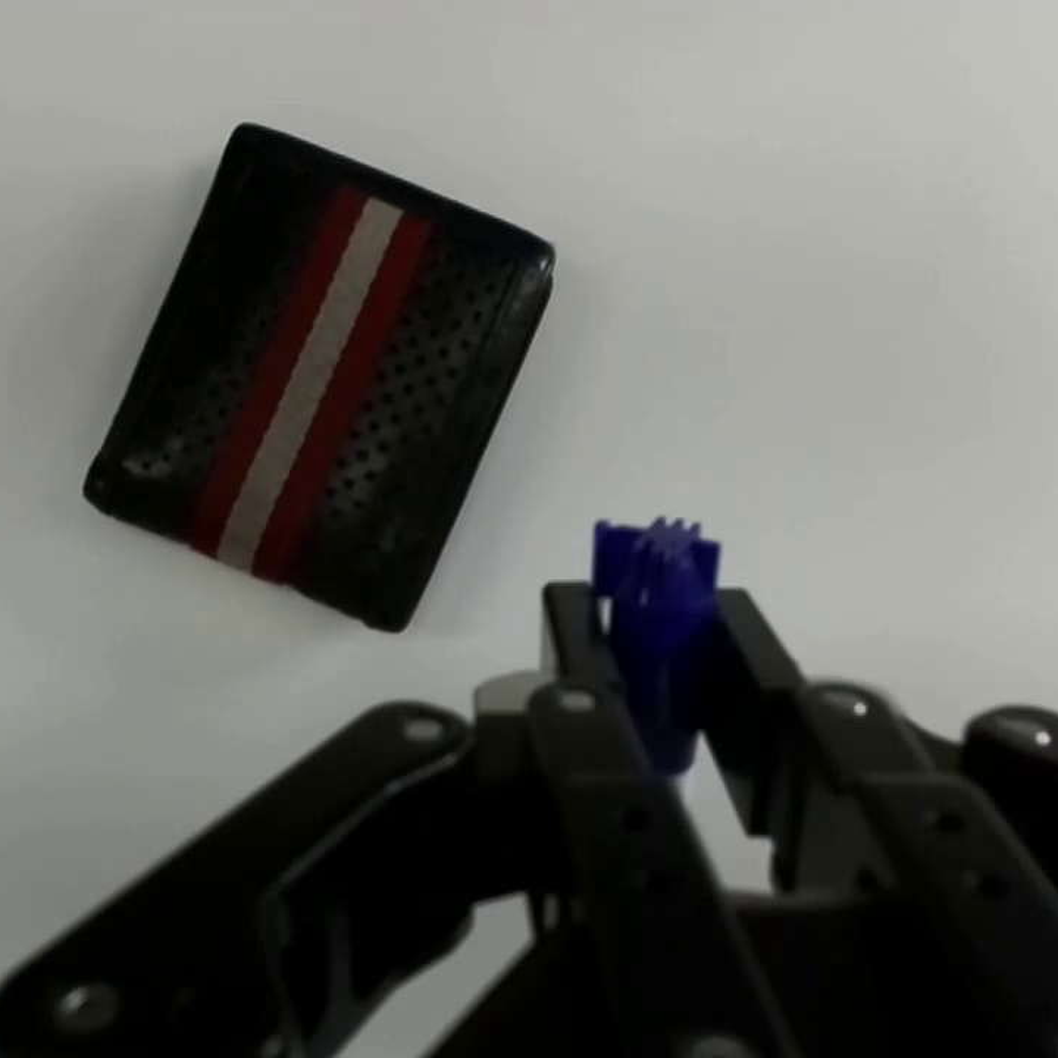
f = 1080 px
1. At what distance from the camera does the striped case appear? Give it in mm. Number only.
265
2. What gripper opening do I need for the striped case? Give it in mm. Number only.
87
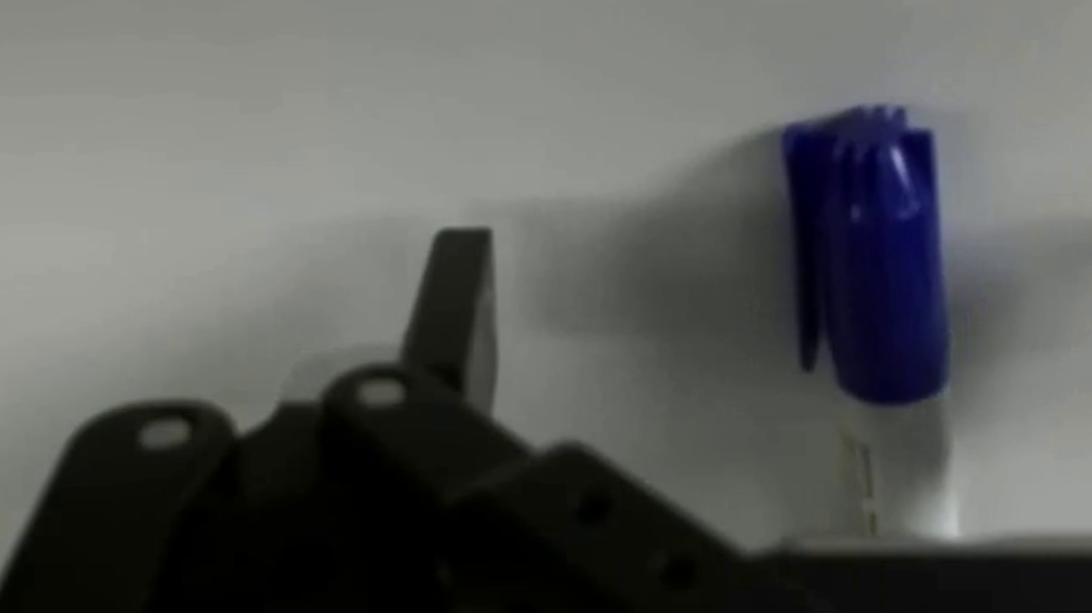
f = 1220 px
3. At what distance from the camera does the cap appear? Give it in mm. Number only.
160
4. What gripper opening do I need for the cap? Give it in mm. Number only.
20
